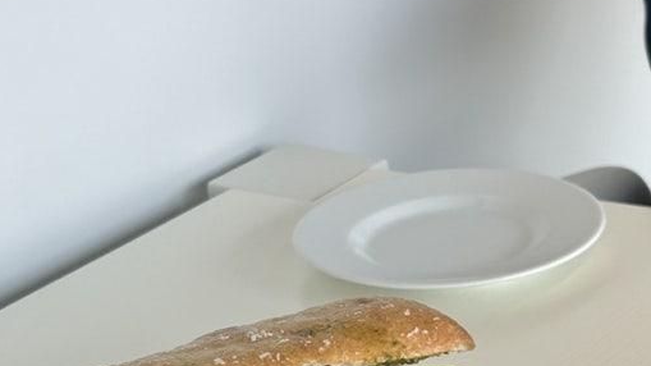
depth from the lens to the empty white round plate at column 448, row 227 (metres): 1.24
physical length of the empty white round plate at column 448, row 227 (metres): 0.18
